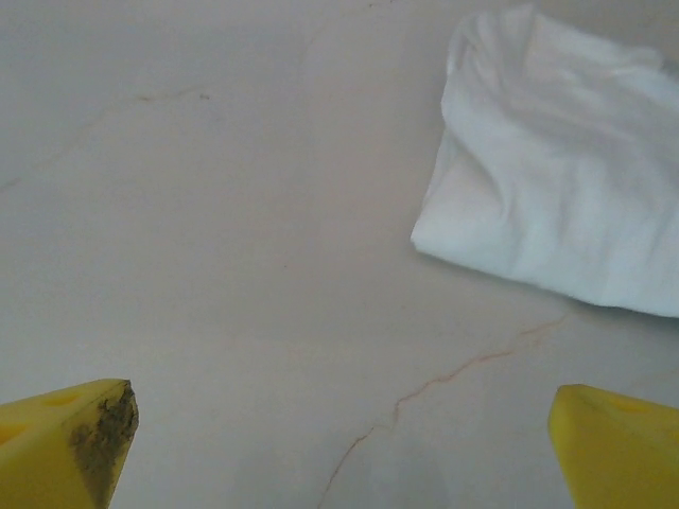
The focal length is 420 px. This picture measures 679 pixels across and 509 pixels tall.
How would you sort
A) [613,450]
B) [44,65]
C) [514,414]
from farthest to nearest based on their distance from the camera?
1. [44,65]
2. [514,414]
3. [613,450]

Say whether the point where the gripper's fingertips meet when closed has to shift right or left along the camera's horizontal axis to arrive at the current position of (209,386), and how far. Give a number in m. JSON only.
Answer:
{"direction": "left", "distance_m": 0.063}

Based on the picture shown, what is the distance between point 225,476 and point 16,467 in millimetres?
137

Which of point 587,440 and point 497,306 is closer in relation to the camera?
point 587,440

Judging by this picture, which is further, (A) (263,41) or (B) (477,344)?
(A) (263,41)

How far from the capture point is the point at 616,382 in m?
0.200

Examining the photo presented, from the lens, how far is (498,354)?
0.206 metres

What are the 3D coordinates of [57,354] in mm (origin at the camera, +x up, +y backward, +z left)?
(-50, -206, 139)

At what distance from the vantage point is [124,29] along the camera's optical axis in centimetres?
31.5

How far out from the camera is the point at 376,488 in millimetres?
180

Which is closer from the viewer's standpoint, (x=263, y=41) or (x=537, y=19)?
(x=537, y=19)

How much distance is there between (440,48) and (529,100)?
0.108m

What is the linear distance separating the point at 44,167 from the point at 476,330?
0.274 meters

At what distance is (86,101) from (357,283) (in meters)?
0.226

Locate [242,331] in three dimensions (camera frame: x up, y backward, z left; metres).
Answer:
(-0.039, -0.211, 0.048)

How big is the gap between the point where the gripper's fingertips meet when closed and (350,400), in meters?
0.109

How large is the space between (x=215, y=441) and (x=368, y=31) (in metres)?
0.293

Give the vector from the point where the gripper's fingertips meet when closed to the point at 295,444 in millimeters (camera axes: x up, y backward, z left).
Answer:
(-53, -94, 20)

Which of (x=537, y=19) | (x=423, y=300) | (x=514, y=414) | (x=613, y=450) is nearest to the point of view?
(x=613, y=450)

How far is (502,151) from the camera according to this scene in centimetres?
20.3

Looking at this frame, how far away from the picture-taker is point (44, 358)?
205mm

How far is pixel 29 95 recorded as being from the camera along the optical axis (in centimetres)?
28.4

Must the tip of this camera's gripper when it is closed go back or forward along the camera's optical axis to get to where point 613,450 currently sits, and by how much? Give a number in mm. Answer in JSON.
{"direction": "back", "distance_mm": 19}

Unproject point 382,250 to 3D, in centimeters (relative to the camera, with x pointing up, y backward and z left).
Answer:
(0.2, -23.1, -2.5)

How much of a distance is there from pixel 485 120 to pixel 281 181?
11.9 centimetres

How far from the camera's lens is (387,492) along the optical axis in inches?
7.08

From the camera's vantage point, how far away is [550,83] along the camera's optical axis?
232 mm
